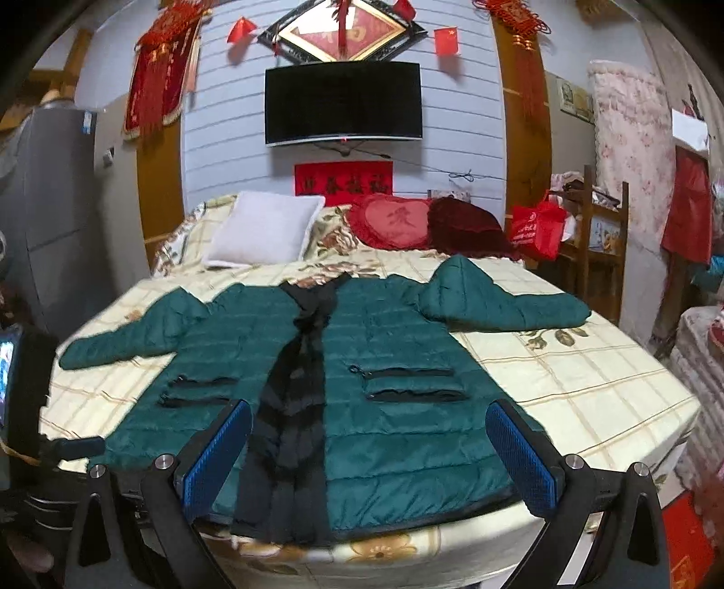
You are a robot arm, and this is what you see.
Estimate, in the real 3D scene, the distance from pixel (214, 444) to pixel (466, 216). [cm] Round it.
roughly 146 cm

Estimate, in the real 3D scene, the distance from pixel (141, 374) to pixel (521, 166). [cm] Round it.
roughly 179 cm

Estimate, in the real 3D scene, the distance from pixel (359, 522) to pixel (563, 251). [cm] Round it.
roughly 140 cm

Could you estimate how far pixel (466, 216) is from the camera (cm)? Round it.
I'd say 129 cm.

Out of pixel (378, 115) and pixel (214, 444), which one is the farther away?
Pixel (378, 115) is further.

Depth estimate for pixel (563, 251), please. [cm] Round it.
Roughly 106 cm.

Which is the closer of the two, pixel (521, 166) or pixel (359, 522)?
Pixel (359, 522).

